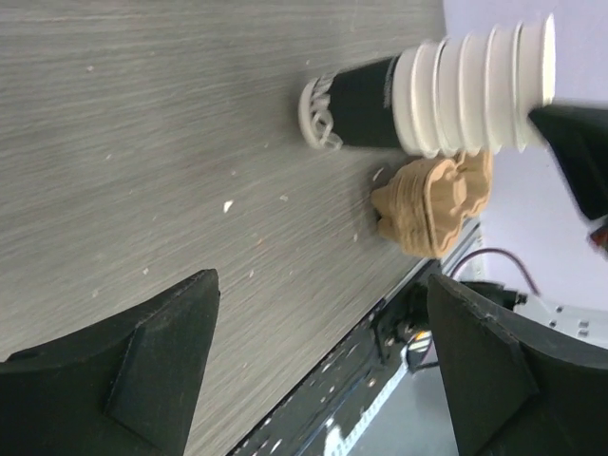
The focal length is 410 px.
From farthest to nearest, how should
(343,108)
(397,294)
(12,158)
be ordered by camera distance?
(397,294) > (343,108) > (12,158)

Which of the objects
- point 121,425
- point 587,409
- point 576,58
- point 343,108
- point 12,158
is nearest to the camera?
point 587,409

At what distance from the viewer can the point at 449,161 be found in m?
0.47

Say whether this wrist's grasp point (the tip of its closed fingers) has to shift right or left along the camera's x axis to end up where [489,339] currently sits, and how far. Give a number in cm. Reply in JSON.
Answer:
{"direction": "right", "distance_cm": 3.6}

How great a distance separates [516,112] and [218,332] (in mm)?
270

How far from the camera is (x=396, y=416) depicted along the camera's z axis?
555 millimetres

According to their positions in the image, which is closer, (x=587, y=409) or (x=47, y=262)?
(x=587, y=409)

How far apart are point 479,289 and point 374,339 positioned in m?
0.14

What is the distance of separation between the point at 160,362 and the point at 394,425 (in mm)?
532

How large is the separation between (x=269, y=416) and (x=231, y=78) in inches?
11.74

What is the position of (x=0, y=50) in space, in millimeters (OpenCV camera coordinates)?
(-158, -92, 222)

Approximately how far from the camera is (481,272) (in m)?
0.80

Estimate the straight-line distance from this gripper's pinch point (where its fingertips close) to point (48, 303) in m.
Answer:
0.18

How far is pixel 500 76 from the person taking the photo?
257mm

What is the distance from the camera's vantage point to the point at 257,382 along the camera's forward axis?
365mm

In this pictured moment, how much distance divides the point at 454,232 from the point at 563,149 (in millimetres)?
262

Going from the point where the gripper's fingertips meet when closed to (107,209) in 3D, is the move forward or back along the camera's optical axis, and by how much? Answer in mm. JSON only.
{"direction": "forward", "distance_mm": 116}

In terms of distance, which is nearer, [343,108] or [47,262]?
[47,262]

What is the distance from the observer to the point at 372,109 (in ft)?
1.04

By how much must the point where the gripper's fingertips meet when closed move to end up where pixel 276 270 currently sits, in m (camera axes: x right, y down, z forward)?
(-0.031, 0.020, 0.230)

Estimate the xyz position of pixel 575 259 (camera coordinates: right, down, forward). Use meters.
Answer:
(0.486, 0.057, 0.702)

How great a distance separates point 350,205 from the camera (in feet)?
1.52

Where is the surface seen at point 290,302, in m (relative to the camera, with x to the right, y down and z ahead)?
(-0.013, 0.071, 0.393)

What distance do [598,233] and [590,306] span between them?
2.045ft

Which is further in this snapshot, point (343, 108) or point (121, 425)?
point (343, 108)

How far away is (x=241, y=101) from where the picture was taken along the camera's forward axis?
343 mm

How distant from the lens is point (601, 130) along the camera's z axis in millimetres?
212
